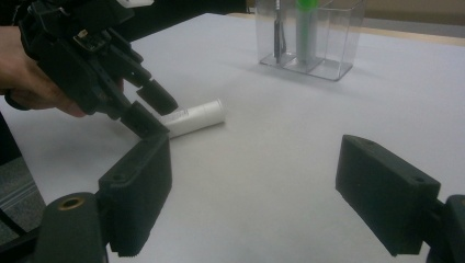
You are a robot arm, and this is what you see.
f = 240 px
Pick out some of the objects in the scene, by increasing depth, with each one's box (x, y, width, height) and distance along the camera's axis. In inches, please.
green marker: [296, 0, 22, 62], 11.2 in
clear plastic organizer: [256, 0, 110, 80], 11.6 in

